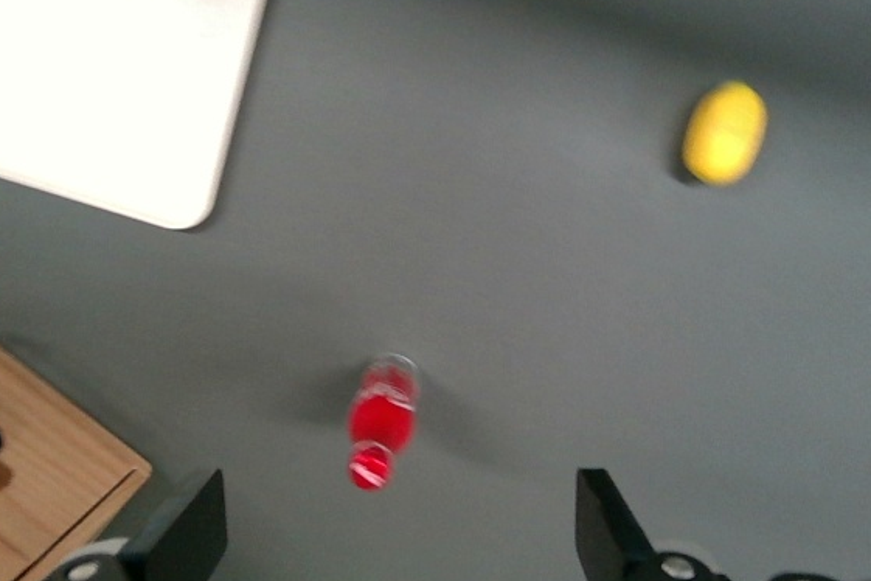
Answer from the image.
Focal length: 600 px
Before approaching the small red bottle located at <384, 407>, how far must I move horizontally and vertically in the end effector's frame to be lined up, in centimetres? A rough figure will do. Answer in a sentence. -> Aligning the claw with the small red bottle located at <384, 407> in the gripper's own frame takes 3 centimetres left and 9 centimetres down.
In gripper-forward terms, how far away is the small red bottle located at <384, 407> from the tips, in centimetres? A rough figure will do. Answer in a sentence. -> To be level with the small red bottle located at <384, 407>, the gripper must still advance 31 centimetres.
